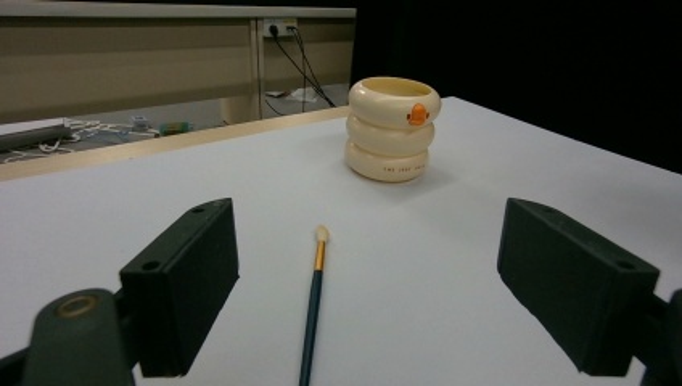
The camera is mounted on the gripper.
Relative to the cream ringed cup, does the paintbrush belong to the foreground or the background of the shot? the foreground
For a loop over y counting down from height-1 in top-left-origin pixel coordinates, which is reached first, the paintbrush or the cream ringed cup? the paintbrush
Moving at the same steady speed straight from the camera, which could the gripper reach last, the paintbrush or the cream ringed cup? the cream ringed cup
